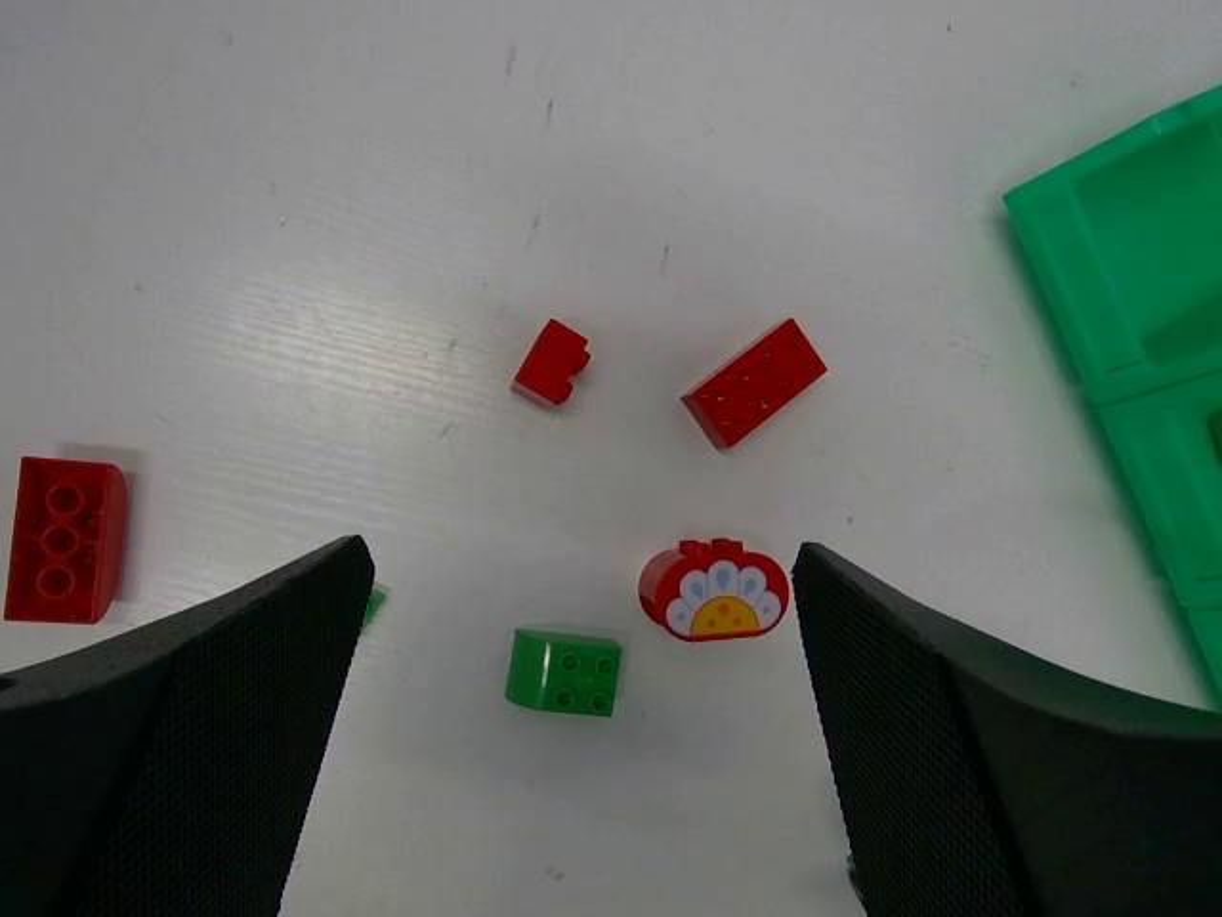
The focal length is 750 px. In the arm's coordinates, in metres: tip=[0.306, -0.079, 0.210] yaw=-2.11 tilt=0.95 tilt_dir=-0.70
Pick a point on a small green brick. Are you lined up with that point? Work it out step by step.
Small green brick: at (562, 673)
Going straight down, the gripper lands at: (504, 524)
Gap right in the picture ≈ 0.025 m
Gap up in the picture ≈ -0.065 m
Picture right, in the arm's axes = (cos(yaw), sin(yaw)) = (cos(-2.11), sin(-2.11)) = (-0.513, -0.858)
Picture up, in the arm's axes = (-sin(yaw), cos(yaw)) = (0.858, -0.513)
Move = gap right × picture right + gap up × picture up = 0.025 × (-0.513, -0.858) + (-0.065) × (0.858, -0.513) = (-0.069, 0.012) m
Target = tip + move = (0.306, -0.079) + (-0.069, 0.012) = (0.237, -0.067) m
Length of the move = √((-0.069)² + 0.012²) = 0.070 m
Lined up (within 0.02 m)? 0.070 ≥ 0.02, so no
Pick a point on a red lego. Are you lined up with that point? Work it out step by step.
Red lego: at (69, 524)
Going straight down, the gripper lands at: (504, 524)
Gap right in the picture ≈ -0.171 m
Gap up in the picture ≈ -0.001 m
Picture right, in the arm's axes = (cos(yaw), sin(yaw)) = (cos(-2.11), sin(-2.11)) = (-0.513, -0.858)
Picture up, in the arm's axes = (-sin(yaw), cos(yaw)) = (0.858, -0.513)
Move = gap right × picture right + gap up × picture up = -0.171 × (-0.513, -0.858) + (-0.001) × (0.858, -0.513) = (0.087, 0.147) m
Target = tip + move = (0.306, -0.079) + (0.087, 0.147) = (0.393, 0.068) m
Length of the move = √(0.087² + 0.147²) = 0.171 m
Lined up (within 0.02 m)? 0.171 ≥ 0.02, so no
